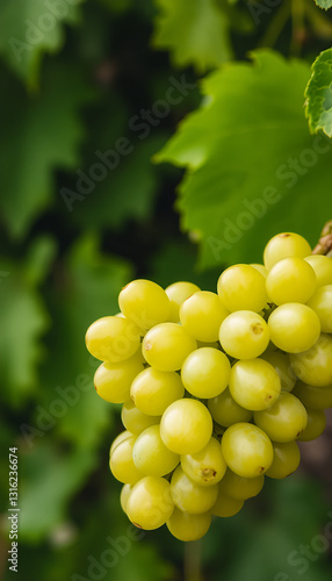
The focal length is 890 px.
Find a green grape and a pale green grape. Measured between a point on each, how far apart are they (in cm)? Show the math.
Green grape: at (186, 427), depth ≈ 29.8 cm
Pale green grape: at (167, 346), depth ≈ 30.7 cm
Gap across the image ≈ 2.7 cm
Depth gap = 30.7 − 29.8 = 0.9 cm
Distance = √(gap across the image² + depth gap²) = √(2.7² + 0.9²) = 2.8 cm
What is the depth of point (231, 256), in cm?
43.2
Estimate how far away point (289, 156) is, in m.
0.453
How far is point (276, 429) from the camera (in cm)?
30.7
